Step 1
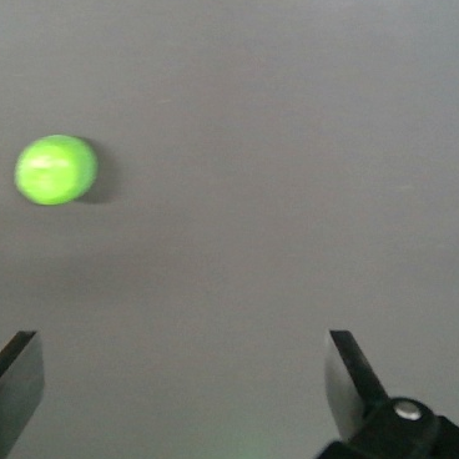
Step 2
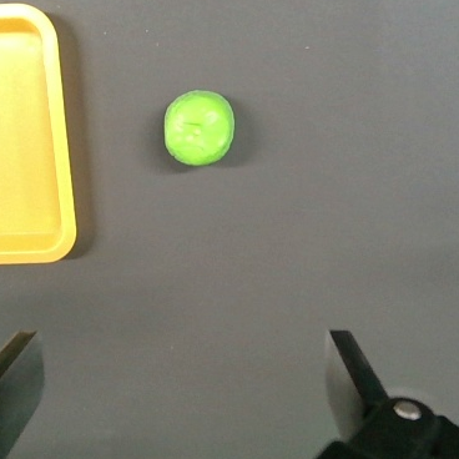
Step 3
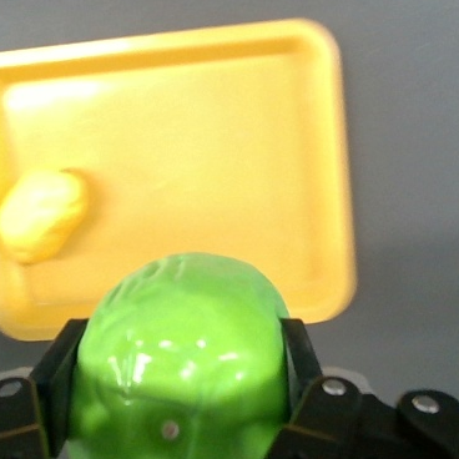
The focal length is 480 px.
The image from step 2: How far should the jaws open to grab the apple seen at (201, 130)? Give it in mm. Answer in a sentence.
From the image, the width of the apple seen at (201, 130) is estimated at 66mm.

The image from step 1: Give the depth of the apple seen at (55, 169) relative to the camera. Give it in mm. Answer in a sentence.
From the look of it, the apple seen at (55, 169) is 488mm from the camera.

